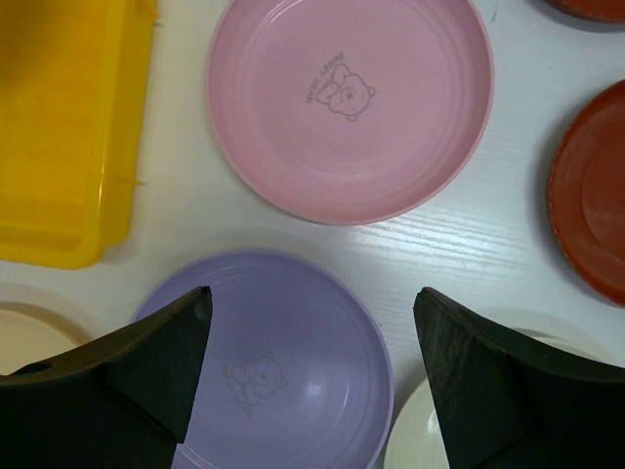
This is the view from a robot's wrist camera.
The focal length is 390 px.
Verify: TCP axis passes within 2 centimeters of the pink plate at pixel (x=350, y=105).
Answer:
No.
How far laterally do the gripper fingers have to travel to be aligned with the round lilac plastic plate at pixel (x=296, y=388)?
Answer:
Left: 1.5 centimeters.
Is the yellow bin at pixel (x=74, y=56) within a radius of 56 centimeters around the gripper fingertips?
Answer:
Yes.
Estimate the distance from the camera to the pink plate at pixel (x=350, y=105).
Answer:
28.5 centimeters.
